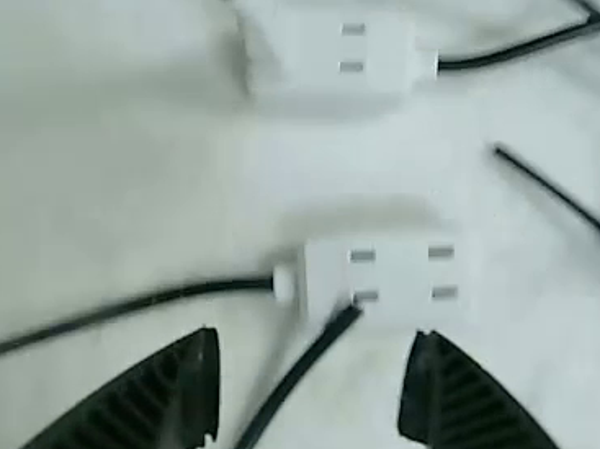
Estimate depth: the white outlet block @ (381, 280).
(A) 392 mm (B) 214 mm (C) 117 mm (D) 720 mm
B

Is point (291, 26) in excess of 300 mm from the lens?
(A) No (B) Yes
A

Along the viewing direction, how far away is point (594, 129)?
(A) 352 mm (B) 522 mm (C) 237 mm
C

Which is closer to the camera if you compare point (458, 431) and point (353, 54)?
(A) point (458, 431) (B) point (353, 54)
A

Need depth of point (541, 234) from the camera.
(A) 141 mm (B) 616 mm (C) 377 mm (D) 230 mm
D

